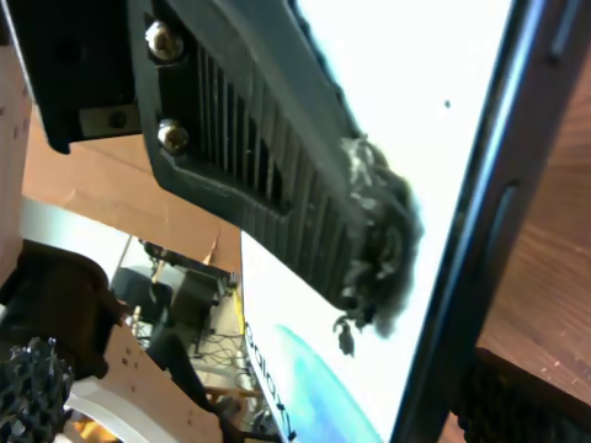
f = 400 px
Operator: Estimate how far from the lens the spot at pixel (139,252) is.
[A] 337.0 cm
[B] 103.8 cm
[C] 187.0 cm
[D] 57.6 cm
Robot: A
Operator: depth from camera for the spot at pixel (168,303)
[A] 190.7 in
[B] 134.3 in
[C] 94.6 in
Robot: B
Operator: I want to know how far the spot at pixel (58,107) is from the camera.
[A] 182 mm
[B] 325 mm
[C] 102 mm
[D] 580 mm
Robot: C
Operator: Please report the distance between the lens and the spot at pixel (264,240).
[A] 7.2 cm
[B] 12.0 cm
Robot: A
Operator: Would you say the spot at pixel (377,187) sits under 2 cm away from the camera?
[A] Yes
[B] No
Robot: B
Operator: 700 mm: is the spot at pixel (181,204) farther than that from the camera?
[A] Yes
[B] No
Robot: A
